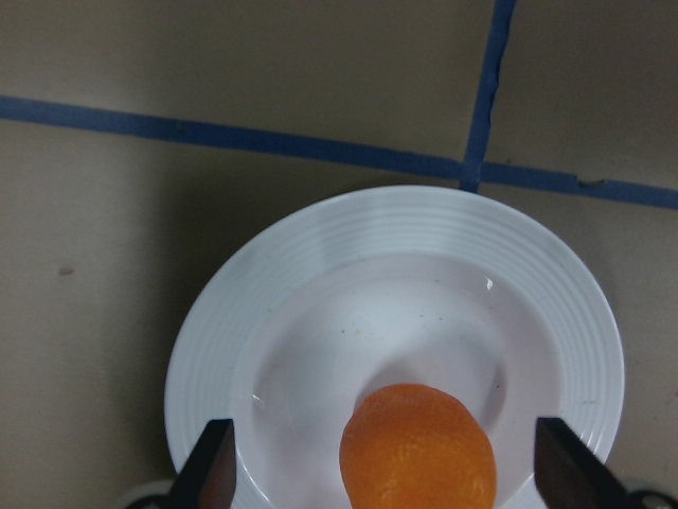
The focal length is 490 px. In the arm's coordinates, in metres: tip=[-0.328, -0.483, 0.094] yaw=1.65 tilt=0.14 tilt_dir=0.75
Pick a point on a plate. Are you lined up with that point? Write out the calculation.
Plate: pixel (377, 286)
Going straight down, the gripper lands at: (352, 330)
Offset right in the picture ≈ 0.012 m
Offset up in the picture ≈ 0.025 m
Picture right, in the arm's axes = (cos(yaw), sin(yaw)) = (cos(1.65), sin(1.65)) = (-0.079, 0.997)
Picture up, in the arm's axes = (-sin(yaw), cos(yaw)) = (-0.997, -0.079)
Move = offset right × picture right + offset up × picture up = 0.012 × (-0.079, 0.997) + 0.025 × (-0.997, -0.079) = (-0.026, 0.010) m
New position = tip + move = (-0.328, -0.483) + (-0.026, 0.010) = (-0.354, -0.473) m
Length of the move = √((-0.026)² + 0.010²) = 0.028 m
Lined up (within 0.02 m)? 0.028 ≥ 0.02, so no
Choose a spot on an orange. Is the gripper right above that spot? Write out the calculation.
Orange: pixel (415, 451)
Going straight down, the gripper lands at: (352, 330)
Offset right in the picture ≈ 0.022 m
Offset up in the picture ≈ -0.036 m
Picture right, in the arm's axes = (cos(yaw), sin(yaw)) = (cos(1.65), sin(1.65)) = (-0.079, 0.997)
Picture up, in the arm's axes = (-sin(yaw), cos(yaw)) = (-0.997, -0.079)
Move = offset right × picture right + offset up × picture up = 0.022 × (-0.079, 0.997) + (-0.036) × (-0.997, -0.079) = (0.034, 0.025) m
New position = tip + move = (-0.328, -0.483) + (0.034, 0.025) = (-0.294, -0.458) m
Length of the move = √(0.034² + 0.025²) = 0.042 m
Lined up (within 0.02 m)? 0.042 ≥ 0.02, so no
